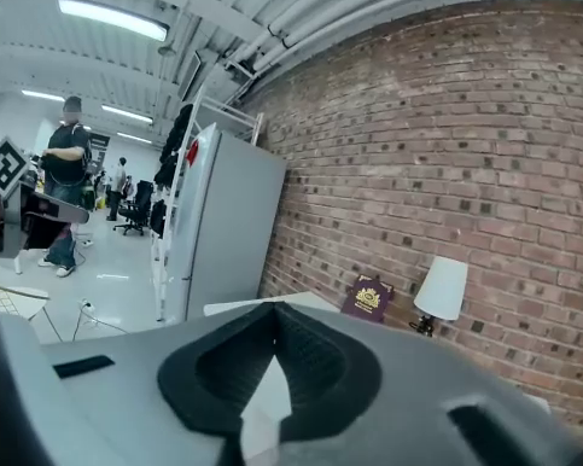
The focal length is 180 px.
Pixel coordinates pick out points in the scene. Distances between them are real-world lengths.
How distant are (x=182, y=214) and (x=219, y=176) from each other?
357 millimetres

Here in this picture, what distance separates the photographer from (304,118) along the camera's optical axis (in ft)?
3.877

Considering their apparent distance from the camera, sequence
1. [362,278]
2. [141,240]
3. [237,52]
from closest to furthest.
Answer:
[362,278], [237,52], [141,240]

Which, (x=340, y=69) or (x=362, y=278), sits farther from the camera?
(x=340, y=69)

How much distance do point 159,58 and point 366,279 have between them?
355.1cm

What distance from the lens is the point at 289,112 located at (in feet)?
4.331

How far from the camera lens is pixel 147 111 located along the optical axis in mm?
2929

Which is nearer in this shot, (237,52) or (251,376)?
(251,376)

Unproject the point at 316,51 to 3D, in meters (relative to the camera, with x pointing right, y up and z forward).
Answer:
(0.259, 1.530, 1.121)

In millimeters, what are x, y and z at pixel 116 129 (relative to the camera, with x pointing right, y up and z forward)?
(-4231, 2440, 2828)

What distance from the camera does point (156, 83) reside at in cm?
202.6

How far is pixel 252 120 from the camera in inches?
57.34

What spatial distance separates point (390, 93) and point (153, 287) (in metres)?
2.707

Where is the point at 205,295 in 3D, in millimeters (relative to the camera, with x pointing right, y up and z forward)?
(-498, -377, 988)

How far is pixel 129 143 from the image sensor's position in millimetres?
3151

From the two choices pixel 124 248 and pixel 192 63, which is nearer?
pixel 192 63

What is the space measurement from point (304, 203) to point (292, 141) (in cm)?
51.5

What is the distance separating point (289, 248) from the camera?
3.900ft

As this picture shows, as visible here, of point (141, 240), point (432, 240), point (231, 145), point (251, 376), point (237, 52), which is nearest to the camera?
point (251, 376)

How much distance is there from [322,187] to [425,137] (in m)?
0.583

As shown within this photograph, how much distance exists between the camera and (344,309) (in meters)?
0.748

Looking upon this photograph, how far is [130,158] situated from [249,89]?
366.9cm

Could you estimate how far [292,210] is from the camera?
1.199 meters
